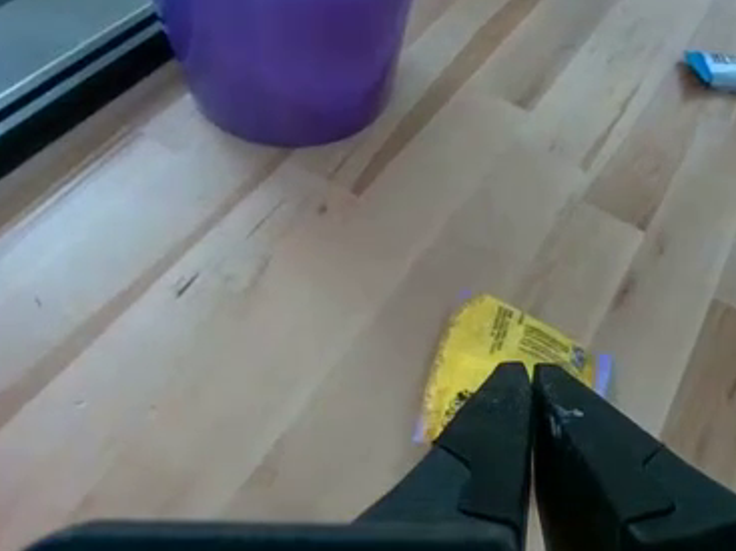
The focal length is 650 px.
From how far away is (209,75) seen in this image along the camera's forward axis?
12.57 inches

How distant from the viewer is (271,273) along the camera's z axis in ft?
1.003

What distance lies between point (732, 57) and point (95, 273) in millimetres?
410

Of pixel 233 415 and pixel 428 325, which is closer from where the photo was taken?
pixel 233 415

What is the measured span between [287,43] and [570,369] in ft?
0.607

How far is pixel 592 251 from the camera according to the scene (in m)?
0.317

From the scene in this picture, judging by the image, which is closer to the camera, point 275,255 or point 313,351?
point 313,351

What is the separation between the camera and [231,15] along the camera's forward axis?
27.7 centimetres

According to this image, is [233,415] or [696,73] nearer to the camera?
[233,415]

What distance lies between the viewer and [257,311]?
11.61 inches

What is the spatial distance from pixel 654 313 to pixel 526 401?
243mm

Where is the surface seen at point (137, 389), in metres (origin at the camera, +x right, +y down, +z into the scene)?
(-0.090, 0.045, 0.274)

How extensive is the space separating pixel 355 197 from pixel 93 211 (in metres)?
0.120

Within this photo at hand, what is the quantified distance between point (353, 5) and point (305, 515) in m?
0.203

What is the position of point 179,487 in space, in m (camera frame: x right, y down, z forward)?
(-0.068, 0.079, 0.253)

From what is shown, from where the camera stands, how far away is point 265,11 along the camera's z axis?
271 mm

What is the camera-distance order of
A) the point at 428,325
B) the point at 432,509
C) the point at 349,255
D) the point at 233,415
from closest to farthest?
1. the point at 432,509
2. the point at 233,415
3. the point at 428,325
4. the point at 349,255

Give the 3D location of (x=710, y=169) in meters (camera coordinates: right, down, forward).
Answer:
(0.199, -0.062, 0.352)

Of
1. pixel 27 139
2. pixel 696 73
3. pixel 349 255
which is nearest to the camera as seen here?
pixel 349 255

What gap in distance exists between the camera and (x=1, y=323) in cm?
29.0

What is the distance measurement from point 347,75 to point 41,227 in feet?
0.506

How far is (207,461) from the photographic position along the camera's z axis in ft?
0.845

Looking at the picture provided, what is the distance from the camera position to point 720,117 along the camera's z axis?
378mm
